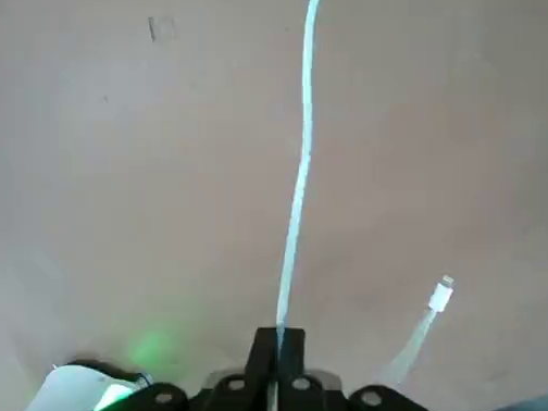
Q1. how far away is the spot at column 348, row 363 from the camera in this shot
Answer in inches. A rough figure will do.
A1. 18 inches.

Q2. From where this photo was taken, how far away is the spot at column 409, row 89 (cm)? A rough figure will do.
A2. 34 centimeters.

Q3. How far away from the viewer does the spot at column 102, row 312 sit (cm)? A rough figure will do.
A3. 54 centimeters.

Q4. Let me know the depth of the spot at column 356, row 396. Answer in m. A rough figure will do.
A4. 0.10 meters.

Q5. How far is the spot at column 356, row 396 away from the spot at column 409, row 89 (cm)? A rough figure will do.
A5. 30 centimeters.

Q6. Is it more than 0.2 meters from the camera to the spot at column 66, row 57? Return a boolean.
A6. True

